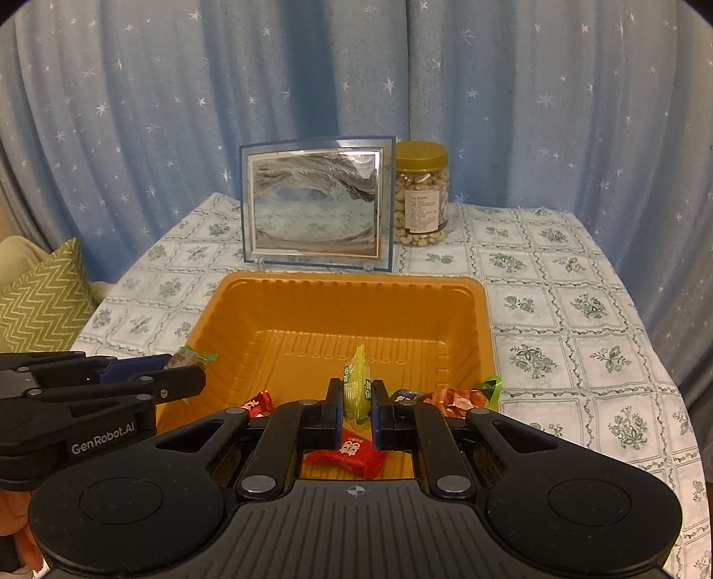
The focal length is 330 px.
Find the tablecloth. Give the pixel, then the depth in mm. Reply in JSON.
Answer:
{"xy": [579, 307], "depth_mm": 353}

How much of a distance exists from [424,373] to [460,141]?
47.8cm

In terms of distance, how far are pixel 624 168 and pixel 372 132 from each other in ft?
1.827

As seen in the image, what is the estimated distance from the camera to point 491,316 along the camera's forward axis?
365mm

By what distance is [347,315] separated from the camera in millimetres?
343

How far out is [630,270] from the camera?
25.05 inches

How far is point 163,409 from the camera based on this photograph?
237mm

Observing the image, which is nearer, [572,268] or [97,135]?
[572,268]

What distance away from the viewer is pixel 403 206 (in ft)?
1.468

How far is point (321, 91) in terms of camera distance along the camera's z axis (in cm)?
55.2

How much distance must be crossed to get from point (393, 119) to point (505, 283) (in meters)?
0.334

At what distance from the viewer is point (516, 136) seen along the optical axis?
0.502 m

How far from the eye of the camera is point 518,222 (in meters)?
0.515

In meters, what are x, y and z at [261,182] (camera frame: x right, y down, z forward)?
(-0.128, -0.172, 0.423)

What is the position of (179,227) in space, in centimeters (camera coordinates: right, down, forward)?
(-35.4, -16.2, 59.3)

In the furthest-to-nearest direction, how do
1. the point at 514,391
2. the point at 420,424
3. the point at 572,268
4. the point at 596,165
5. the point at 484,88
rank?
1. the point at 596,165
2. the point at 484,88
3. the point at 572,268
4. the point at 514,391
5. the point at 420,424

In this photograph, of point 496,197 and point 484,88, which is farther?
point 496,197

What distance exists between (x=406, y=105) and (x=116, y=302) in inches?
23.30

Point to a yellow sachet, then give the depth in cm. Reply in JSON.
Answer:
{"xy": [357, 383], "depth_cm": 12.3}
